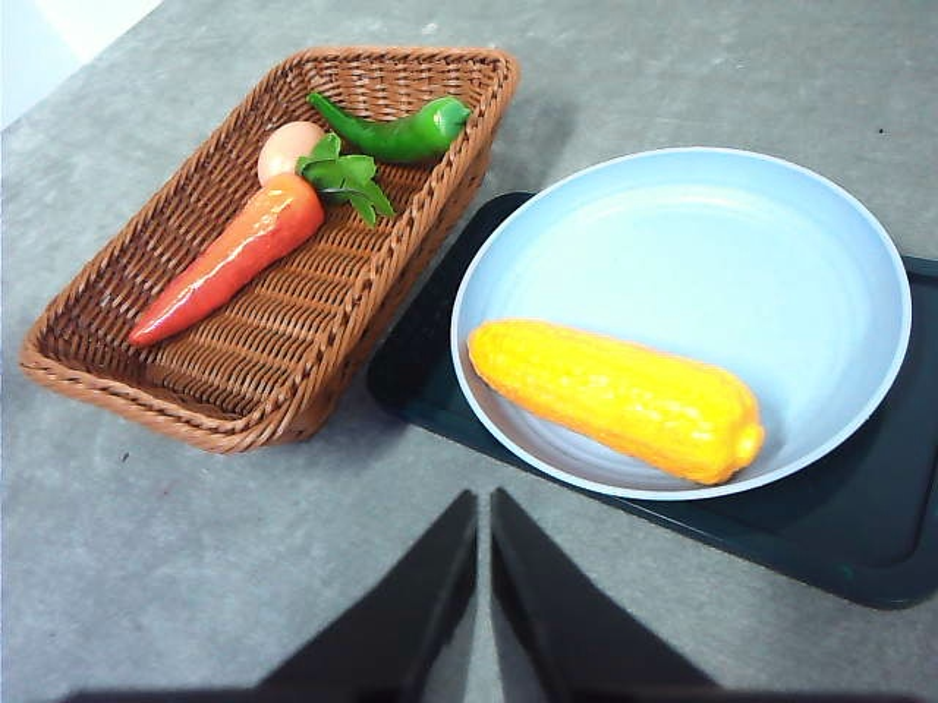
Looking at this photo, is the light-blue plate or the flat black tray farther from where the picture was taken?
A. the flat black tray B. the light-blue plate
B
Let me know whether the orange-yellow corn exceeds 0.06 m in width.
A. Yes B. No
B
The orange-yellow corn and the carrot: which one is nearer to the camera?
A. the carrot B. the orange-yellow corn
B
